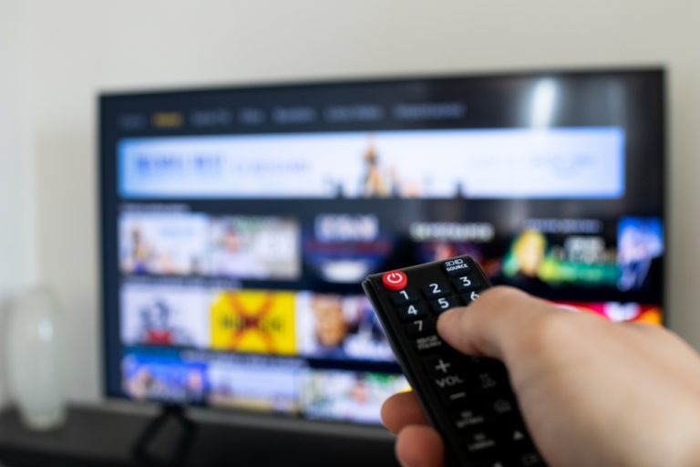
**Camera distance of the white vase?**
Roughly 2.08 m.

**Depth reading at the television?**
Roughly 1.86 m.

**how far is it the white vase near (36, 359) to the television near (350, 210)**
Roughly 0.69 m.

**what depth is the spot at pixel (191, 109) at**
Roughly 1.94 m.

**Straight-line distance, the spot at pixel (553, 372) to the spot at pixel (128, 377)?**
Roughly 1.11 m.

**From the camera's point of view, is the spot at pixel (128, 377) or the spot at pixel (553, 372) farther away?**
The spot at pixel (128, 377).

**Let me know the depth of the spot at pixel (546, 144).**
Roughly 1.78 m.

